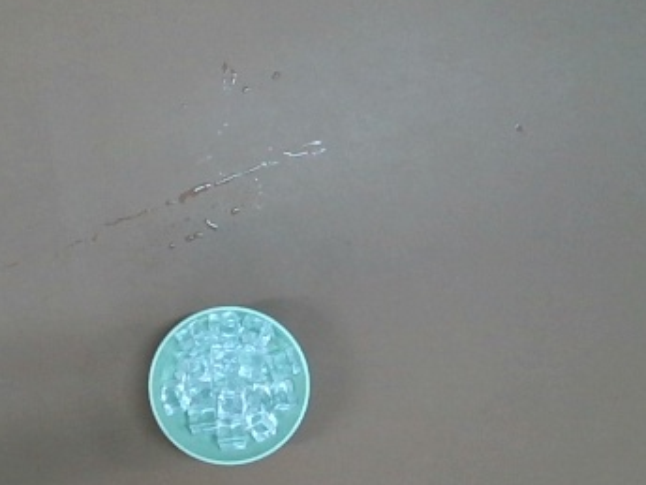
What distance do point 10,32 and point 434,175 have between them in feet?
1.28

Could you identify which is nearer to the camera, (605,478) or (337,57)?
(337,57)

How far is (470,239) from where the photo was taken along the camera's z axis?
26.36 inches

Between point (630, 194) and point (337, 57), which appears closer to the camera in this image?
point (337, 57)

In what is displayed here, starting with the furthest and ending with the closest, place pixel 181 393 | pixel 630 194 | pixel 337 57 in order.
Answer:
1. pixel 630 194
2. pixel 337 57
3. pixel 181 393

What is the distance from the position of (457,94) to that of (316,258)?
19.0 centimetres

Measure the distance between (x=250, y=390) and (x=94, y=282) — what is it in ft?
0.55

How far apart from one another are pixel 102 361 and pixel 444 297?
1.024 ft

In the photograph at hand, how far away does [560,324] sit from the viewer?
685mm

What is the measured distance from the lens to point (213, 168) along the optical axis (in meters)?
0.64

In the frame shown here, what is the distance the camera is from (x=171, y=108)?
0.63 meters

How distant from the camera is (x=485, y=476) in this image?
0.68 metres

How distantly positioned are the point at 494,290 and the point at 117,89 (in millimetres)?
380

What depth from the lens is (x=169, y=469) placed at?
2.114ft

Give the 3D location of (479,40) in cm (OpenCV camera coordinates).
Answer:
(13.5, -17.6, 66.1)

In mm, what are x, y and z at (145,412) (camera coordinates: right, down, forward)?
(-160, 154, 639)

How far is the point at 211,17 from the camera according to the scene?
0.63 meters

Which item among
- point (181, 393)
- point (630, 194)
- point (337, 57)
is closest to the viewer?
point (181, 393)

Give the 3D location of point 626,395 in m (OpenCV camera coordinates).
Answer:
(0.276, 0.141, 0.697)

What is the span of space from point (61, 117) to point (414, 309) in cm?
35.6

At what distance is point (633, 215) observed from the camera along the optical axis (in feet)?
2.26

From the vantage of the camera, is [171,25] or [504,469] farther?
[504,469]

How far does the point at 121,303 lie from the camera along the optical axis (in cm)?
63.1
